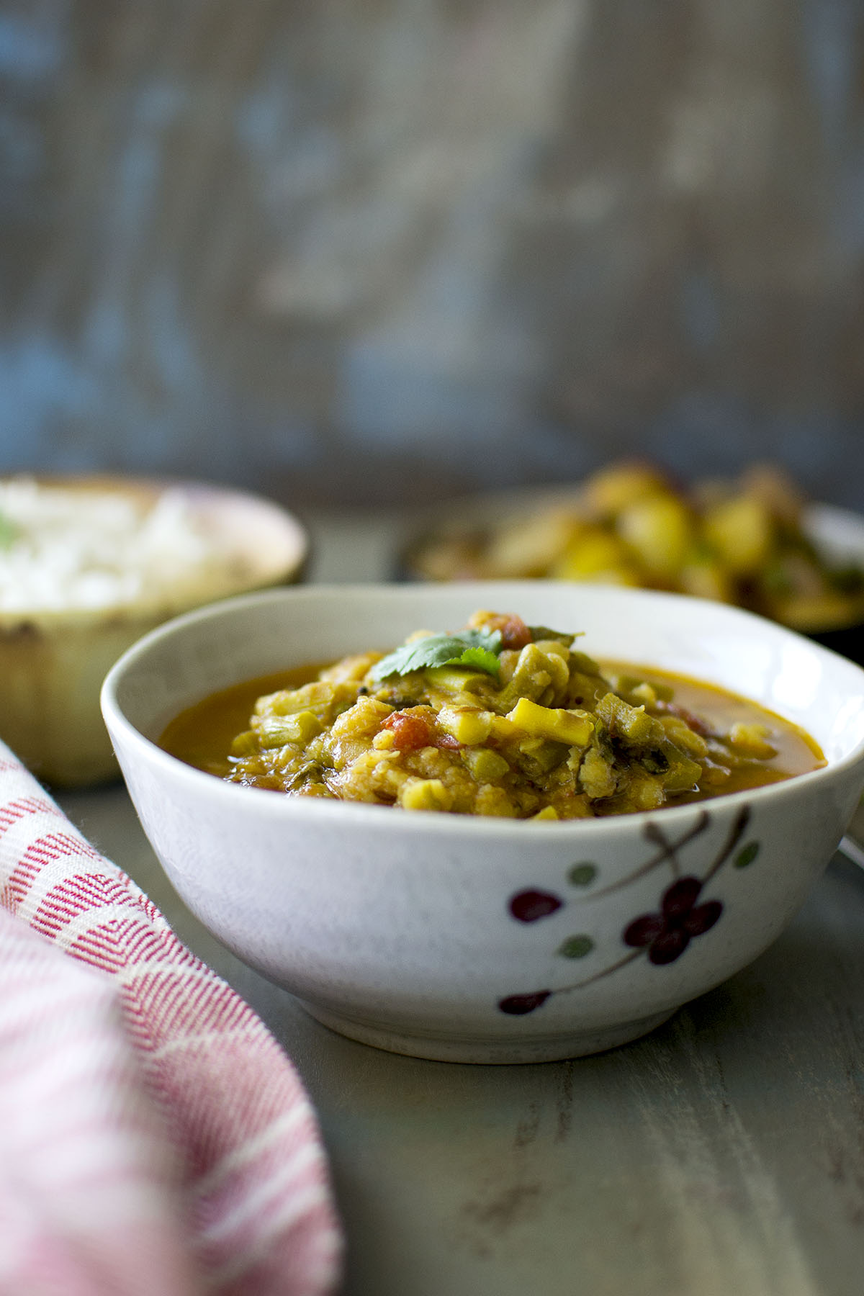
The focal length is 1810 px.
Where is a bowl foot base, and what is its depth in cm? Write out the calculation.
Position in the image: (492, 1045)
Opposite edges: (303, 1006), (661, 1024)
Span in pixels = √((661 - 303)² + (1024 - 1006)²) = 358 px
Physical span ≈ 6.7 cm
Distance = focal length × physical span / span in pixels = 1810 × 6.7 / 358 = 33.9 cm
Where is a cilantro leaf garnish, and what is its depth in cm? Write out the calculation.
Position in the image: (444, 654)
Opposite edges: (372, 667), (500, 646)
Span in pixels = √((500 - 372)² + (667 - 646)²) = 130 px
Physical span ≈ 2.6 cm
Distance = focal length × physical span / span in pixels = 1810 × 2.6 / 130 = 36.2 cm
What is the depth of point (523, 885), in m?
0.304
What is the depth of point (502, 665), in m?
0.367
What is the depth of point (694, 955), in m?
0.322
